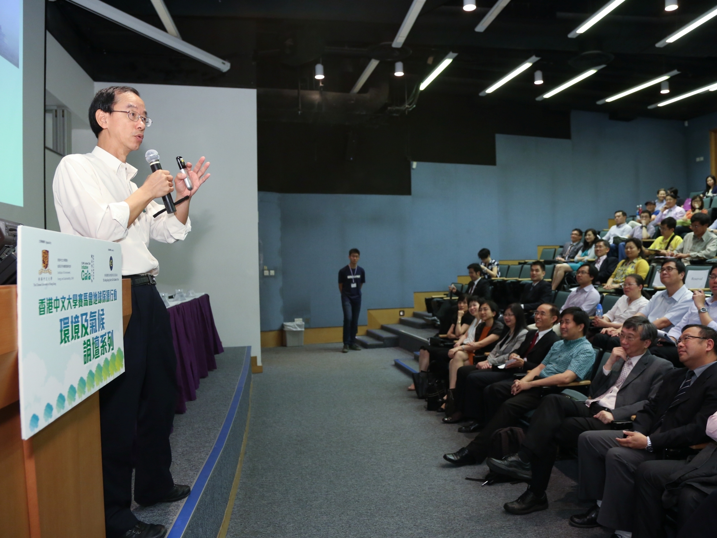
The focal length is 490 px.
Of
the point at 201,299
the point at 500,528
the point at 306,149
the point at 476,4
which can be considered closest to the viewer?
the point at 500,528

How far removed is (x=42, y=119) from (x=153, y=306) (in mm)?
3257

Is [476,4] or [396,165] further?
[396,165]

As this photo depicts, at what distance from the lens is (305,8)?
5053 mm

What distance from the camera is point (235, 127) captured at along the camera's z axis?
17.5 feet

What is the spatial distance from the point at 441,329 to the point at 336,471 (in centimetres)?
328

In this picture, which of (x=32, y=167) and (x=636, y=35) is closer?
(x=32, y=167)

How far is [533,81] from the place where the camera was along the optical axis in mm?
8323

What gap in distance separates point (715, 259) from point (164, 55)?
20.4ft

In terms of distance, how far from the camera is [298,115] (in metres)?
7.28

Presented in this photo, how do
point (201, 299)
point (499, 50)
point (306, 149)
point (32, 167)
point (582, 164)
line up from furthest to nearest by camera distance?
1. point (582, 164)
2. point (306, 149)
3. point (499, 50)
4. point (201, 299)
5. point (32, 167)

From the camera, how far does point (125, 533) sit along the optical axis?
1.34m

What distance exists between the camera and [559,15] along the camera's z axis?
5965 millimetres

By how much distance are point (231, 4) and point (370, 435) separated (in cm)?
436

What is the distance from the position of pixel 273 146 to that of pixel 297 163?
0.46 m

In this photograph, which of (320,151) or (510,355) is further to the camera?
(320,151)

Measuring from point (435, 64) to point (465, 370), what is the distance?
15.4 ft

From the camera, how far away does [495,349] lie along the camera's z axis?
13.3ft

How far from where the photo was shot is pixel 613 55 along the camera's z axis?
644 centimetres

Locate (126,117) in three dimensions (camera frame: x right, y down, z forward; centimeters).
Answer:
(-70, -46, 147)

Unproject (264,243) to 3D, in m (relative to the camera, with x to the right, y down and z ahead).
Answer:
(-1.51, -0.42, 7.83)

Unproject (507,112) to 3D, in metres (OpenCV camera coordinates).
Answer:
(2.87, -3.03, 9.49)

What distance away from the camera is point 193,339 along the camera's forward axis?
12.5 feet
